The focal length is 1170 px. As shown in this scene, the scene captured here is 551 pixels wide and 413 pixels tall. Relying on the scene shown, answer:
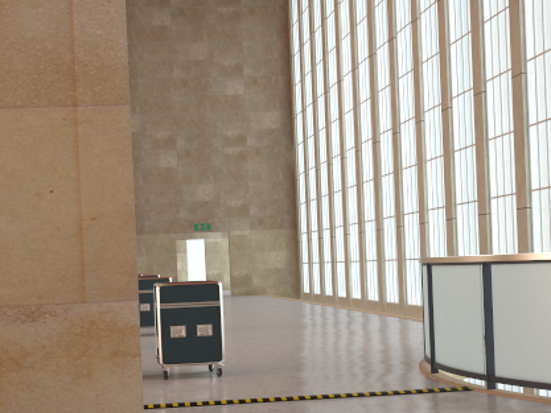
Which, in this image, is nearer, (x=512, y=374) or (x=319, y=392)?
(x=512, y=374)

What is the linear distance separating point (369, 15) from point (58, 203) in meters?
36.8

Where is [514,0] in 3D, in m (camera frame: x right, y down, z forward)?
(6.25, -5.36, 31.21)

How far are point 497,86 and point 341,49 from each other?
21.2 m

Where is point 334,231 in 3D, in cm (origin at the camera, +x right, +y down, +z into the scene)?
(286, 123, 5660)

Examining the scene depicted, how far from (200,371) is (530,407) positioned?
24.8ft

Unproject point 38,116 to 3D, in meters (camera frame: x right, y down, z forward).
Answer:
(-2.48, -0.93, 12.29)

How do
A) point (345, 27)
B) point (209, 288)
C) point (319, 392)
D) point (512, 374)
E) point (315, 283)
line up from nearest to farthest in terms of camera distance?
point (512, 374) < point (319, 392) < point (209, 288) < point (345, 27) < point (315, 283)

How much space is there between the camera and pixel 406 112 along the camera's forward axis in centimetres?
4298

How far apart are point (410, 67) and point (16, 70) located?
3113 centimetres

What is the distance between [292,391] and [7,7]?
263 inches

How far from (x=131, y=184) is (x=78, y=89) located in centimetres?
113

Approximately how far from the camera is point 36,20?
12.3 meters

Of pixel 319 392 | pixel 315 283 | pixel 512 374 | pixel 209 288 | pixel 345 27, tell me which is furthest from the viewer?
pixel 315 283

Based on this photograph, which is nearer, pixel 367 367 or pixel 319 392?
pixel 319 392

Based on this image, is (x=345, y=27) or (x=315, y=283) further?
(x=315, y=283)

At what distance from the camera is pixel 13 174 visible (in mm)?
12217

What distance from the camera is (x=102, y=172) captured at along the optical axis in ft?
40.4

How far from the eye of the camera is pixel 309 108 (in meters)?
62.6

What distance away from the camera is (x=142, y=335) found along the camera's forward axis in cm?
3087

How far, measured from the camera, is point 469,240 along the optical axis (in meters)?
35.8

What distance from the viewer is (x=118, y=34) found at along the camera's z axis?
12.4 metres

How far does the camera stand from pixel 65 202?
12.3 metres
